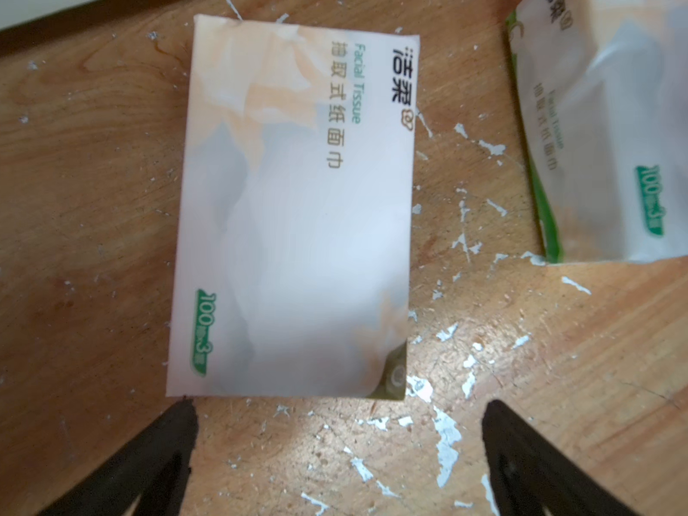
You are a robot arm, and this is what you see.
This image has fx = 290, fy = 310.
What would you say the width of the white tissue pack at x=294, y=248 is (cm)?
8.1 centimeters
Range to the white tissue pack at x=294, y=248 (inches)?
3.9 inches
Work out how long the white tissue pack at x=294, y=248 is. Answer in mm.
123 millimeters
